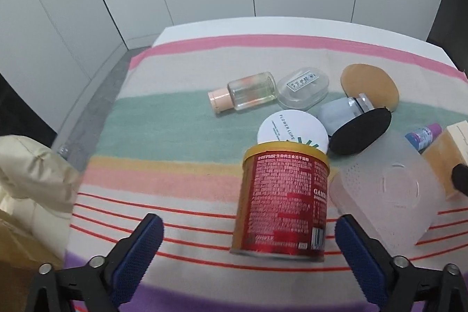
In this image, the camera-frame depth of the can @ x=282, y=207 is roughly 102 mm.
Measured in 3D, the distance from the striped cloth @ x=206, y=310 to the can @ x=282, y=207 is 98 mm.
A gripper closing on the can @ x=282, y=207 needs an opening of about 49 mm.
